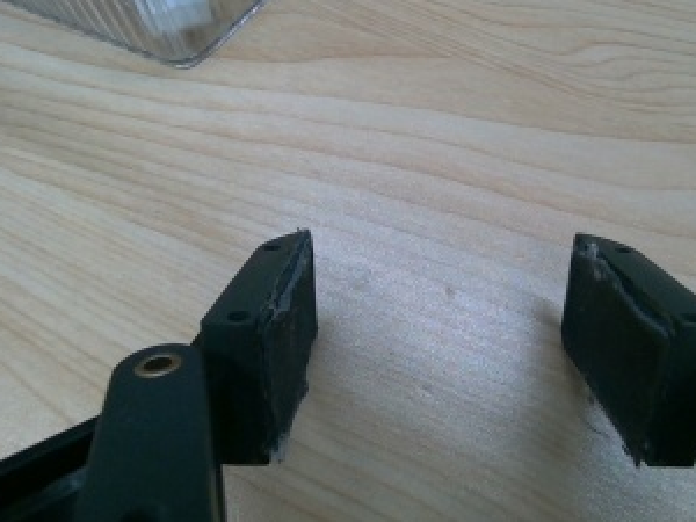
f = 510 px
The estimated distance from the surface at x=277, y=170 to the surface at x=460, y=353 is 66 mm.
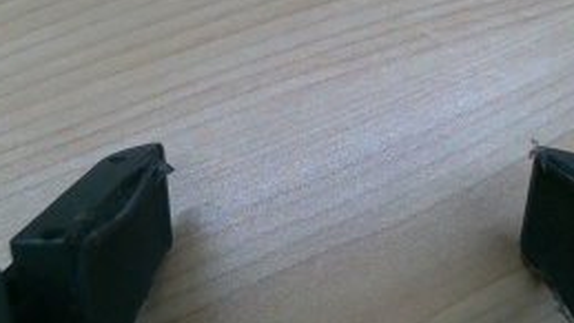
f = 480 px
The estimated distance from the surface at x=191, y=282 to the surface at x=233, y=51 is 62 mm.
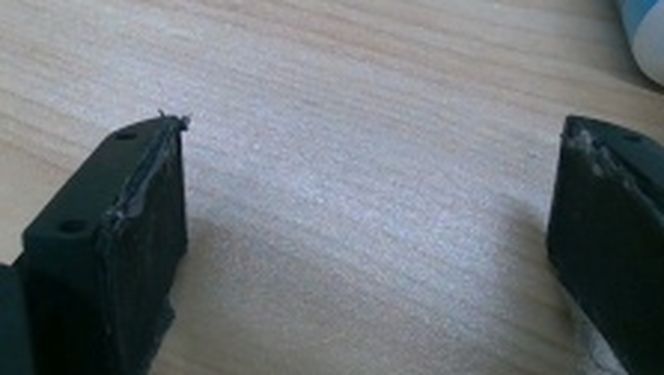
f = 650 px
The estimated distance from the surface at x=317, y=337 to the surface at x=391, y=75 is 51 mm.
